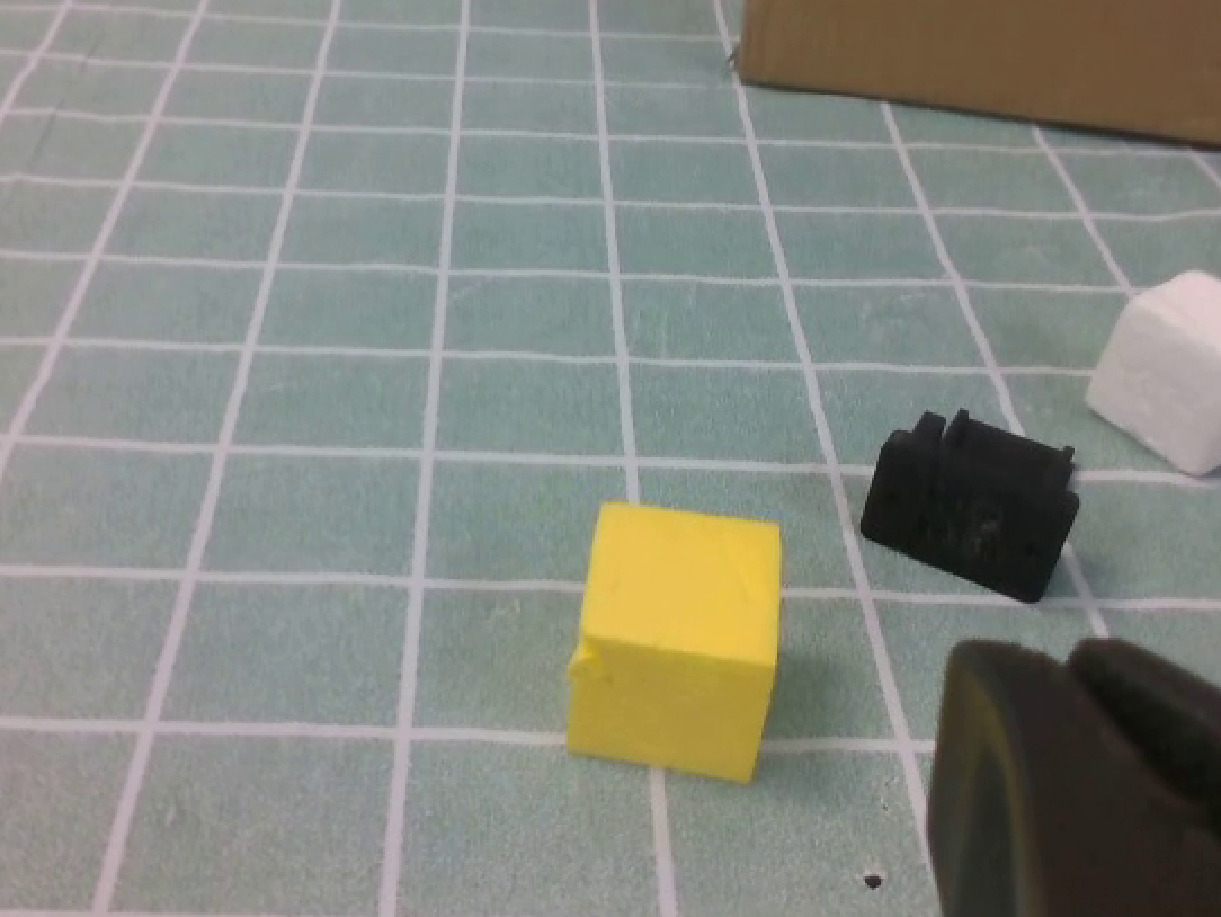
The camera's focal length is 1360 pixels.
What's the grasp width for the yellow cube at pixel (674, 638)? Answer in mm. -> Approximately 35 millimetres.
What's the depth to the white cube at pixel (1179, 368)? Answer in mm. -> Approximately 318 millimetres.
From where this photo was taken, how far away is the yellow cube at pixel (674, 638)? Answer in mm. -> Approximately 238 millimetres.
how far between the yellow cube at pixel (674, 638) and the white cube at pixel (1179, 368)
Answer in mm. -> Approximately 157 millimetres.
